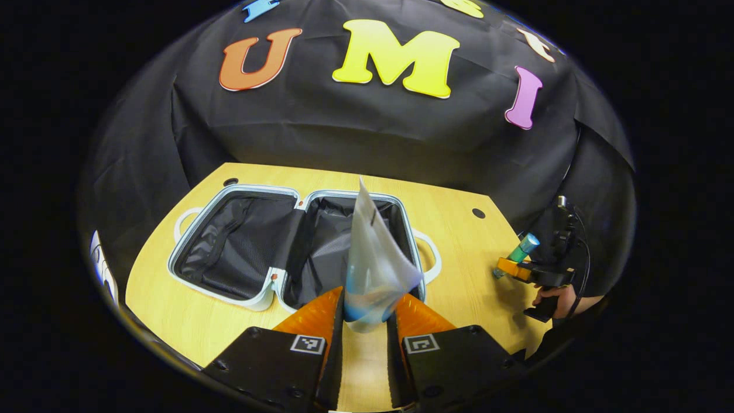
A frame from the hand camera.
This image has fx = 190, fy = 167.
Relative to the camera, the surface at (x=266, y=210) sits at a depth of 0.395 meters.
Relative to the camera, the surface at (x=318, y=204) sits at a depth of 0.410 meters.
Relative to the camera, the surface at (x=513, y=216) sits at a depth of 0.685 meters.
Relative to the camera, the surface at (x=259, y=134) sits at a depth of 0.516 meters.
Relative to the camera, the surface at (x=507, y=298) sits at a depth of 0.284 meters.
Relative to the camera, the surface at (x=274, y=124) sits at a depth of 0.497 meters.
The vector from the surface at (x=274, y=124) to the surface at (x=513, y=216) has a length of 1.077 meters.
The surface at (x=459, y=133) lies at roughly 0.482 meters from the camera.
